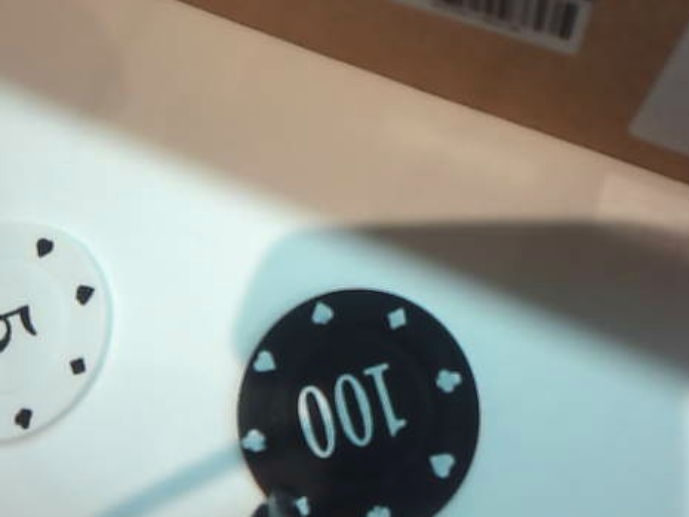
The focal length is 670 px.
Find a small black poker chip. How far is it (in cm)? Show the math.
Position in the image: (359, 409)
Edges: (267, 335), (454, 492)
Size in the image = √((454 − 267)² + (492 − 335)²) = 244 px
Real size ≈ 3.8 cm
Distance = focal length × real size / size in the image = 670 × 3.8 / 244 = 10.4 cm
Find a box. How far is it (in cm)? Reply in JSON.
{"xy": [630, 25], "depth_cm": 7.6}
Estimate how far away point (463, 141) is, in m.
0.114
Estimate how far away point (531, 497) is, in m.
0.100
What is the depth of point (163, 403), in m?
0.113
